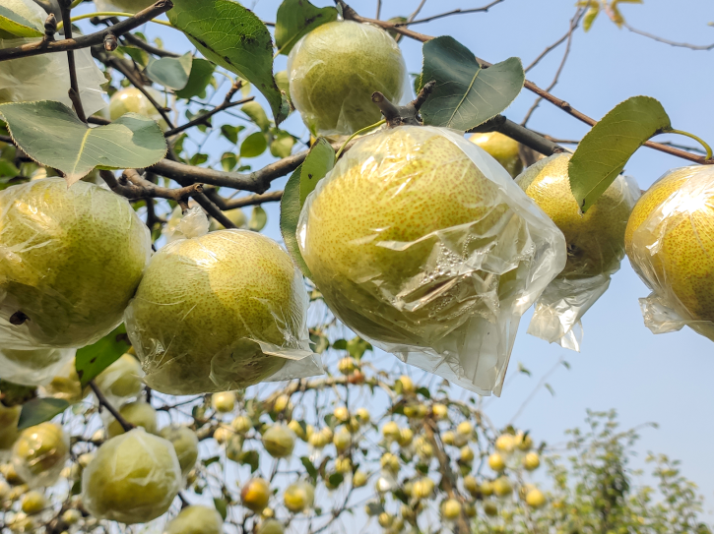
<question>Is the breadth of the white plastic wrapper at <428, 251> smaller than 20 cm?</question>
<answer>Yes.</answer>
